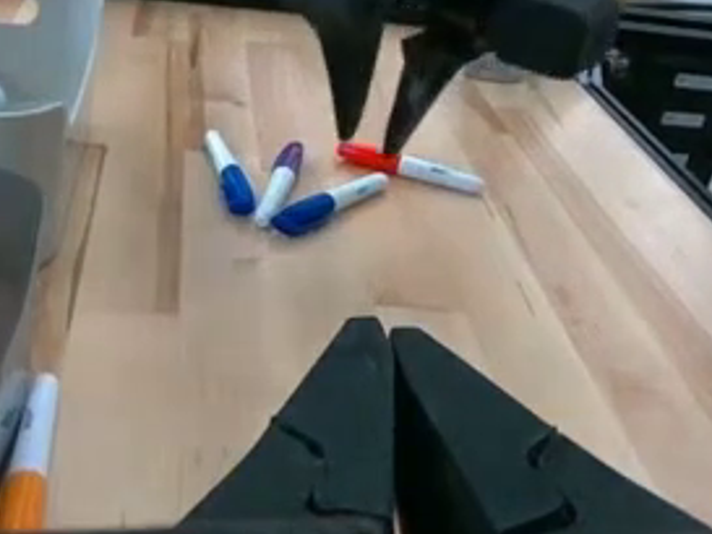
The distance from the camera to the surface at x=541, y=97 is 72.0 centimeters.
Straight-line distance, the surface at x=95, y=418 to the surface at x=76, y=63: 26.8 centimeters.
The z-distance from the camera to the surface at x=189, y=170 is 50.6 centimeters.
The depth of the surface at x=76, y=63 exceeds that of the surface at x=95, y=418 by 18.2 centimeters.
